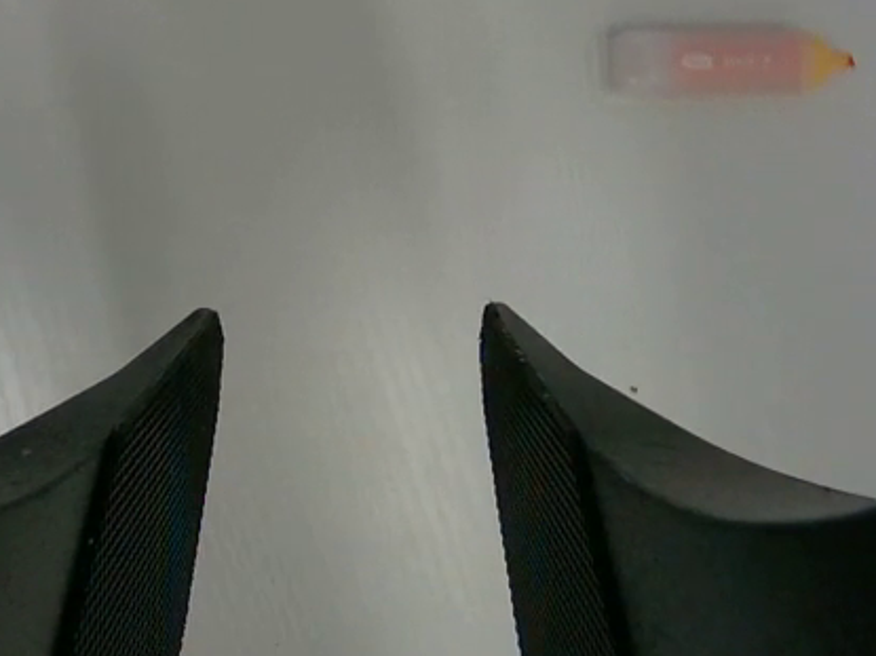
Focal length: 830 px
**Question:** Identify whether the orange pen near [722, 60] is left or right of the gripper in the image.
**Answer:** The answer is right.

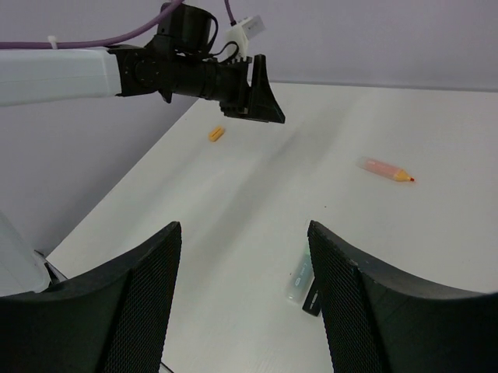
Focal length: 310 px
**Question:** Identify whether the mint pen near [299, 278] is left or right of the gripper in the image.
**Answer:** The answer is right.

